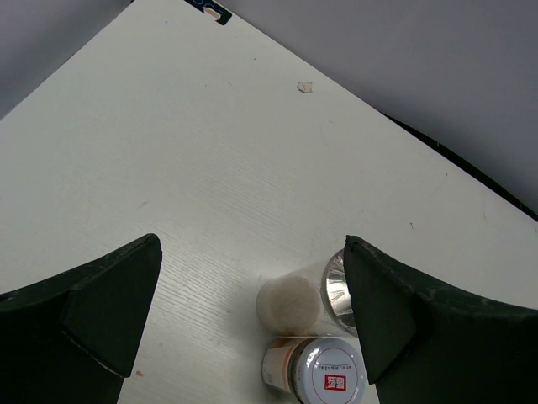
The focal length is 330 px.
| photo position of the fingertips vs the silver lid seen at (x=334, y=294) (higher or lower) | higher |
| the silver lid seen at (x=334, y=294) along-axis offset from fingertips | 0.7 inches |
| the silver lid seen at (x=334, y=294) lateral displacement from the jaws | 2.2 inches right |
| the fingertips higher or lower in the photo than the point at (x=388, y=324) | higher |
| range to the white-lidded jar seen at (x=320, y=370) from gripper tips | 7.0 inches |
